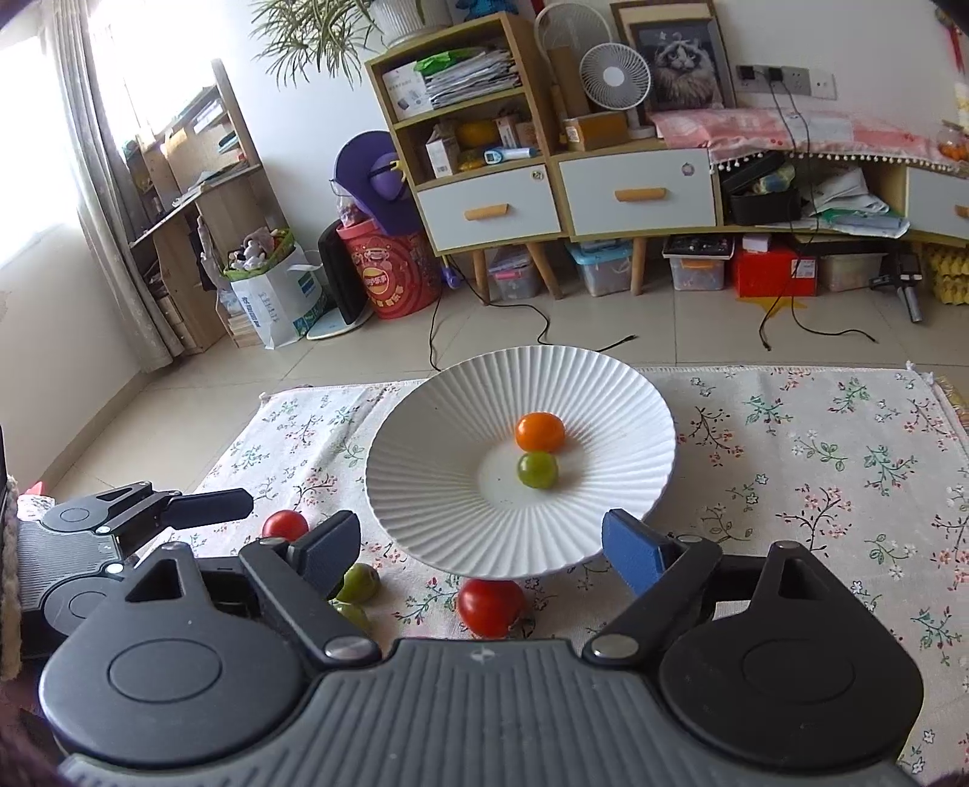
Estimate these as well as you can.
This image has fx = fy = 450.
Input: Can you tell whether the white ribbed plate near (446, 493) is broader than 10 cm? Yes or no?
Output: yes
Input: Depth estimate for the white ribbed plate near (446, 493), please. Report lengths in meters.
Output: In this image, the depth of the white ribbed plate near (446, 493) is roughly 0.303 m.
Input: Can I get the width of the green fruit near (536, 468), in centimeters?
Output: Measured across, the green fruit near (536, 468) comes to 2.6 cm.
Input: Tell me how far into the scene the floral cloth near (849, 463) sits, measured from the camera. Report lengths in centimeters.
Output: In this image, the depth of the floral cloth near (849, 463) is roughly 23.0 cm.
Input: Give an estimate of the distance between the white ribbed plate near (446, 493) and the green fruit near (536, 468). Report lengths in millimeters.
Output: The Euclidean distance from the white ribbed plate near (446, 493) to the green fruit near (536, 468) measures 64 mm.
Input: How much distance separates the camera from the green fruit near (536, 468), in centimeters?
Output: From the lens, the green fruit near (536, 468) is about 28.7 cm away.
